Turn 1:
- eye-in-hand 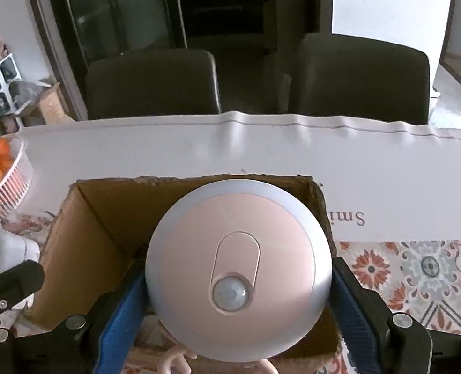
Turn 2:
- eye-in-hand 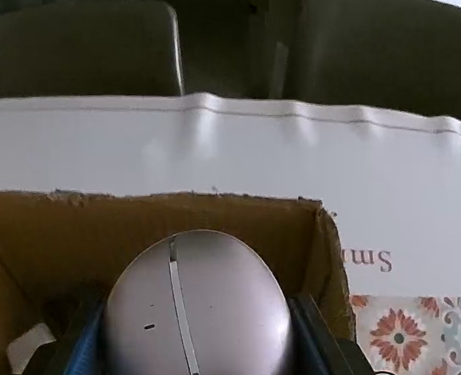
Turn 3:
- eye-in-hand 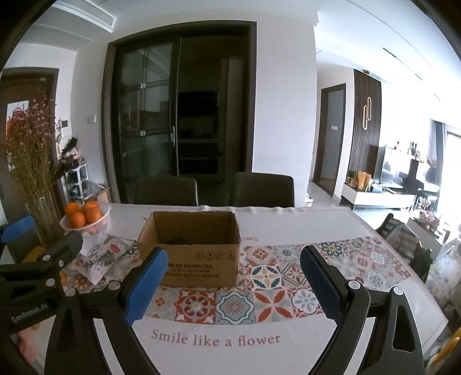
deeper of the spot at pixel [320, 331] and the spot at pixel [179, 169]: the spot at pixel [179, 169]
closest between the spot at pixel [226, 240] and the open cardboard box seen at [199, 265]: the open cardboard box seen at [199, 265]
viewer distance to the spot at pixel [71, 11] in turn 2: 58.3 centimeters
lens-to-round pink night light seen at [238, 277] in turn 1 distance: 9.2 centimeters
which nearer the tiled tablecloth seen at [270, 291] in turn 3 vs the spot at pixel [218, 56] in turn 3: the tiled tablecloth seen at [270, 291] in turn 3
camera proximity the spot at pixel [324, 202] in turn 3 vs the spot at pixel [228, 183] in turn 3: the spot at pixel [228, 183] in turn 3
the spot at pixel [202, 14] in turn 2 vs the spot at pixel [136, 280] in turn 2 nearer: the spot at pixel [136, 280] in turn 2
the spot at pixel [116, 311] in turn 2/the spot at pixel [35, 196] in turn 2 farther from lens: the spot at pixel [35, 196] in turn 2
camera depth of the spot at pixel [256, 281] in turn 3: 44.4 centimeters
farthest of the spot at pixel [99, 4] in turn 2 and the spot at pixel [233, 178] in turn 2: the spot at pixel [99, 4] in turn 2
